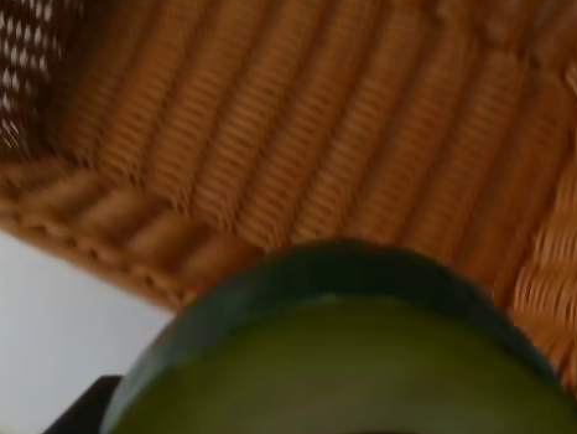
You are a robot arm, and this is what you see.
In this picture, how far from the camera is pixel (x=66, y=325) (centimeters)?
35.8 centimeters.

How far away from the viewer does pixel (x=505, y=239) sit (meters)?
0.344 meters.

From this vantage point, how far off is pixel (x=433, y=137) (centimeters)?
34.9 centimeters.

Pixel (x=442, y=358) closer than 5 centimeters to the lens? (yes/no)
No.

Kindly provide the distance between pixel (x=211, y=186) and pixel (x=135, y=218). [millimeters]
40 millimeters.

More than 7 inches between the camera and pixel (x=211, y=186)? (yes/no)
Yes.

